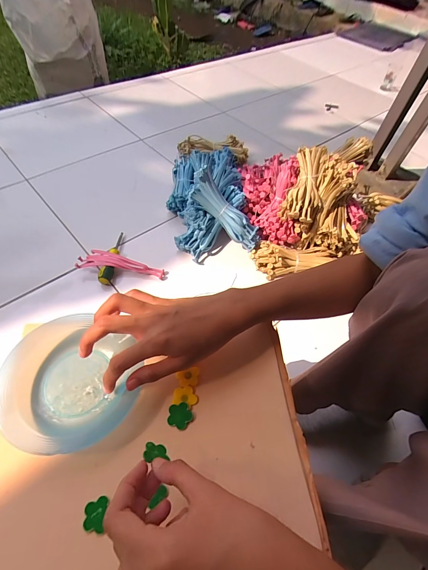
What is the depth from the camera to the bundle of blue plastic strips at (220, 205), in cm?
70.1
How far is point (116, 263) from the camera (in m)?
0.658
